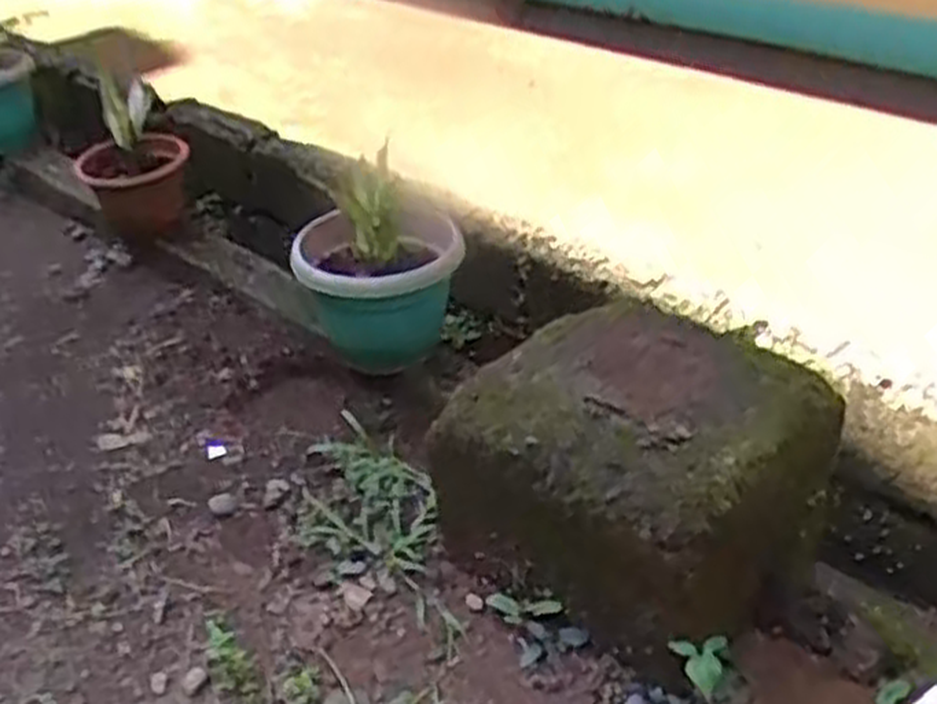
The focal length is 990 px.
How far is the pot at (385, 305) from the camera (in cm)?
143.6
